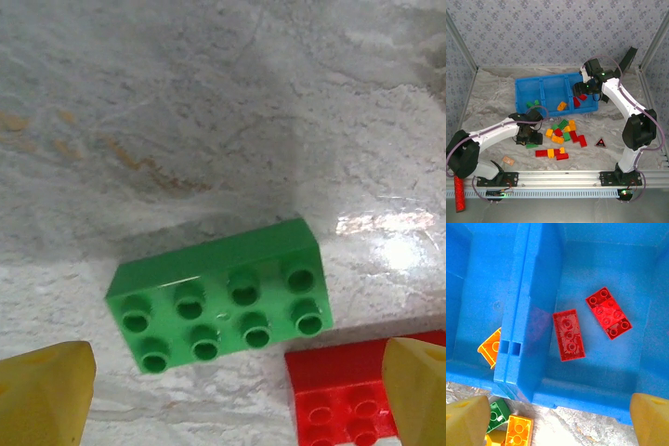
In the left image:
How long is a straight line from the fingertips to the red lego at 348,399?
A. 35 mm B. 60 mm C. 20 mm D. 12 mm
Answer: B
how far left-right is the green lego at 220,307 relative to the hand
No need to be exact.
Answer: left 5 mm
What is the forward (approach-axis) distance from the jaw tips to the green lego at 220,307? No need to be exact.
Answer: 20 mm
